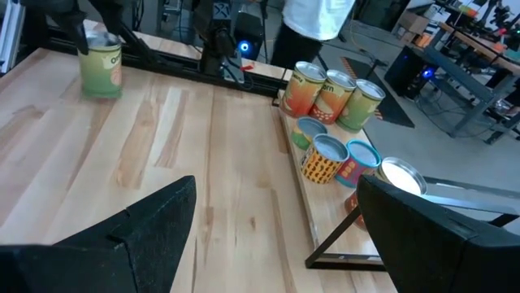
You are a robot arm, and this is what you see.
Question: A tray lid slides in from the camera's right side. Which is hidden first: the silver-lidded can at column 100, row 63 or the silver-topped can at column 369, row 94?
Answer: the silver-topped can

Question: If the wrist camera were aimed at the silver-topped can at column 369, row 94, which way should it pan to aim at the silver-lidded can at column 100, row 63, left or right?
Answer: left

